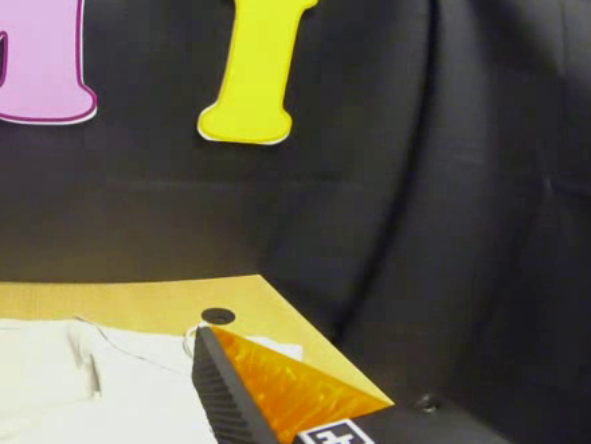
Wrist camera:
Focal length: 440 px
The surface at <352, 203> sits 86.2 cm from the camera.
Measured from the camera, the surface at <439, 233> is 83.9 cm away.
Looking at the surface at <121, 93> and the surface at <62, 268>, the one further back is the surface at <62, 268>.
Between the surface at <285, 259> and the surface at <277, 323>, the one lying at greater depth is the surface at <285, 259>.
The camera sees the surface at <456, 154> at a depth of 82.9 cm.
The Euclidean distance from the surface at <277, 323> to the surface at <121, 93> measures 46.5 cm.
